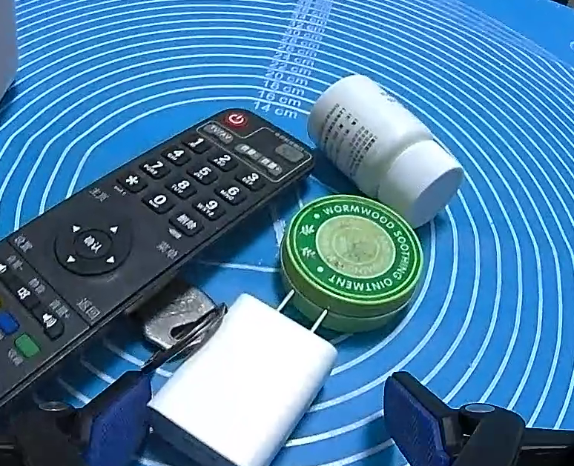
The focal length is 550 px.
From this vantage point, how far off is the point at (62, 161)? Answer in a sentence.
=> The estimated depth of the point at (62, 161) from the camera is 223 mm.
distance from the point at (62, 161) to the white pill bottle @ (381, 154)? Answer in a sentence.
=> From the point at (62, 161) to the white pill bottle @ (381, 154) it is 133 mm.
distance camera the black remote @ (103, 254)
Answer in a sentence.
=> From where the picture was taken, the black remote @ (103, 254) is about 169 mm away.
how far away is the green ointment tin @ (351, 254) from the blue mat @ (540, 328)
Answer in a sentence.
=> A string stretched from the blue mat @ (540, 328) to the green ointment tin @ (351, 254) would measure 86 mm.
